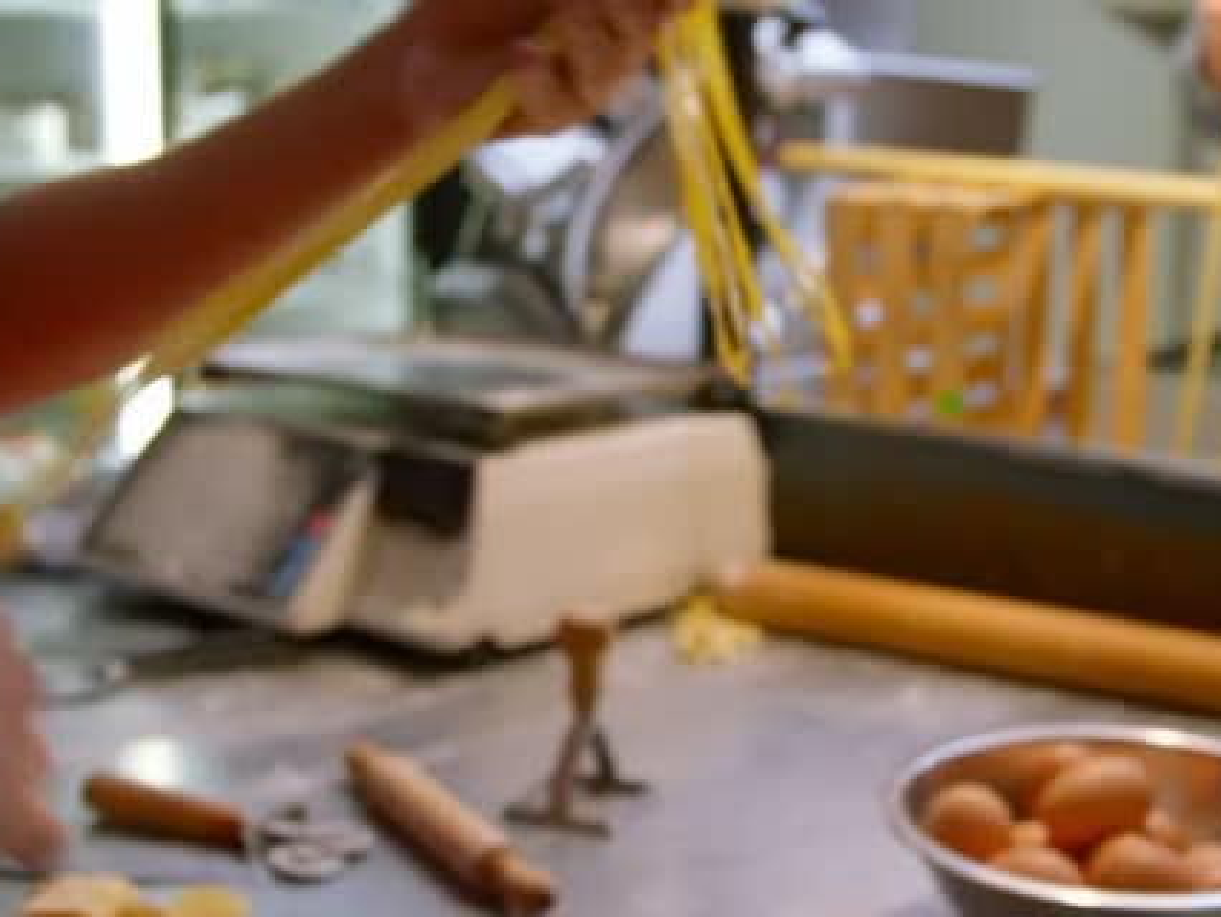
* **the brown egg at (x=1096, y=800) to the wooden rolling pin at (x=1056, y=643) dist:** 1.0 feet
* **longest extent of the brown egg at (x=1096, y=800):** 0.2 feet
* **the weighing scale len:** 1.4 feet
* **depth at the brown egg at (x=1096, y=800):** 4.8 feet
* **the scale display depth:** 6.0 feet
